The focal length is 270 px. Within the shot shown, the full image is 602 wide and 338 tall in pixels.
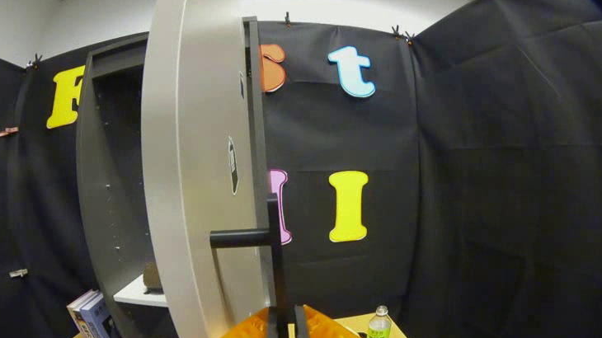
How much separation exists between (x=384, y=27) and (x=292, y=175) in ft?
3.23

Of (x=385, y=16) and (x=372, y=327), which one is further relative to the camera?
(x=385, y=16)

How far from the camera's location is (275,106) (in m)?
1.00

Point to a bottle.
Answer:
[379, 328]

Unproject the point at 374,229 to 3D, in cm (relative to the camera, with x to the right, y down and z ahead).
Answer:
(31.5, 28.7, 108.7)

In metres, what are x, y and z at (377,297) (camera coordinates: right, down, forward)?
(0.368, 0.674, 1.094)

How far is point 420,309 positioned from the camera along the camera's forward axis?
3.370 feet

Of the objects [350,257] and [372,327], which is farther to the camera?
[350,257]

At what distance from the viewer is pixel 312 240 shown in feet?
3.39

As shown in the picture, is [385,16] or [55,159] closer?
[55,159]

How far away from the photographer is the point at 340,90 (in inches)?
41.59

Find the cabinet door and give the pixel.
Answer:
[195,158]

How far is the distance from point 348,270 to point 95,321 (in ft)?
3.19

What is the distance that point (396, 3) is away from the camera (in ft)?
3.85

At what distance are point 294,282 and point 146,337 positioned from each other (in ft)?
2.16

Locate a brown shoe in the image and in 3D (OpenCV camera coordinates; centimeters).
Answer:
(153, 275), at (-29.1, 23.8, 43.9)

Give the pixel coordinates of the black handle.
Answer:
(274, 241)

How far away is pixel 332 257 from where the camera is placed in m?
1.05

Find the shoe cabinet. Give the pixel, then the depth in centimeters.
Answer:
(111, 200), 48.8 centimeters

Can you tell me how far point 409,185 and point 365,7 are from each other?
1.06m

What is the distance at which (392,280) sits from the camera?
3.633 ft

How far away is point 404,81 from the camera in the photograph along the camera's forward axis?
112.7 centimetres
